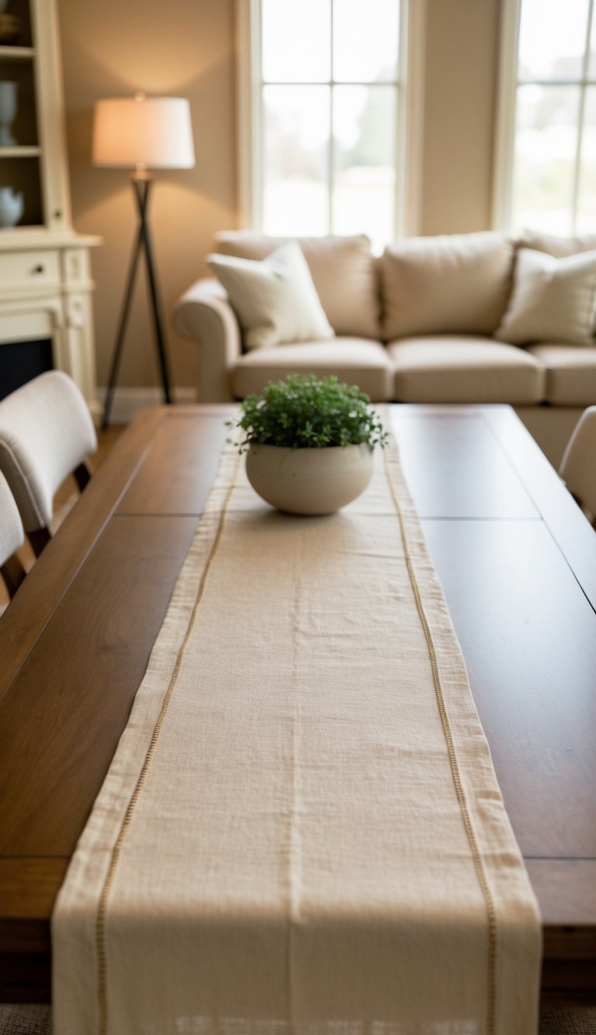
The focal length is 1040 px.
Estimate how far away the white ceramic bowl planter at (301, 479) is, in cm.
171.0
